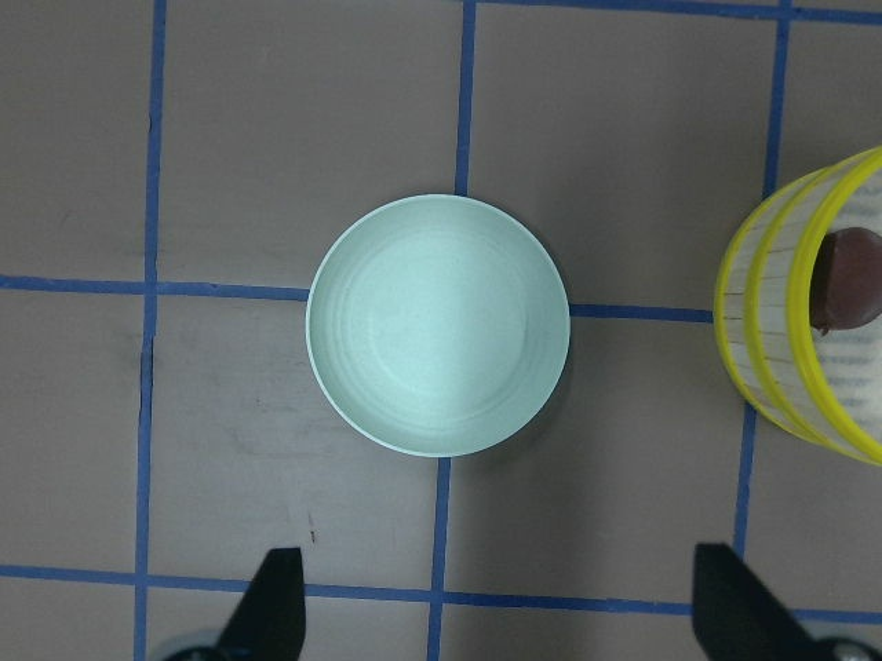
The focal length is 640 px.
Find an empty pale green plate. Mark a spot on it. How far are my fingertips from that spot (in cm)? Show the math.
Where the fingertips would meet: at (494, 561), depth ≈ 16.0 cm
Empty pale green plate: at (436, 342), depth ≈ 50.8 cm
Forward = object depth - fingertip depth = 50.8 - 16.0 = 34.8 cm
Right of the fingertips ≈ -2.1 cm
Down from the fingertips ≈ -4.8 cm
Straight-line distance = √(forward² + right² + down²) = √(34.8² + (-2.1)² + (-4.8)²) = 35.2 cm
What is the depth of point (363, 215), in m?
0.51
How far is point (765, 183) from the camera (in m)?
0.50
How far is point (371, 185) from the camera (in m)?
0.51
